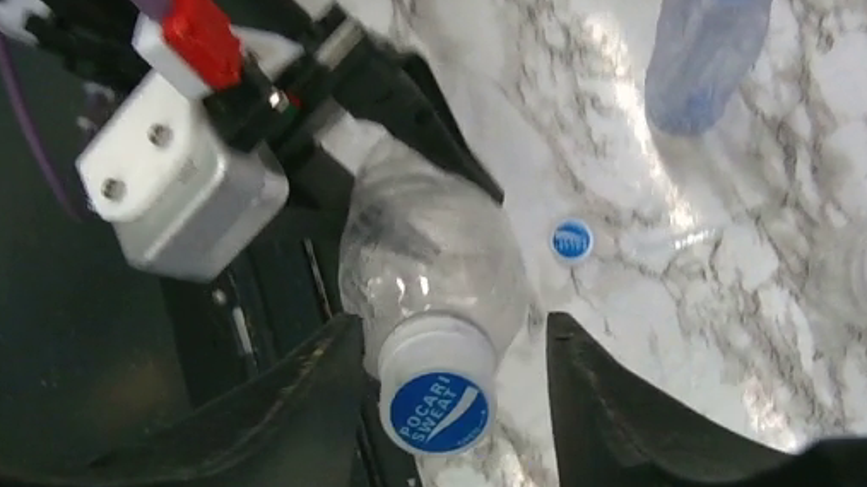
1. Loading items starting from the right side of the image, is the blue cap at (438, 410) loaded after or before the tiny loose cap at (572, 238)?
after
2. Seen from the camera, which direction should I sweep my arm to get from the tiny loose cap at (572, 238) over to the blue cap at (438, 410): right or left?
left
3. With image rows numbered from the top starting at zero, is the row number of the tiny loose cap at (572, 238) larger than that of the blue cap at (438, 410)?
no
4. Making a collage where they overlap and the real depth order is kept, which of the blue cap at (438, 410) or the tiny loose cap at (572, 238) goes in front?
the blue cap
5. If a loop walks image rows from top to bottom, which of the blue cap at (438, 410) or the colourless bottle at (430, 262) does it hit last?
the blue cap
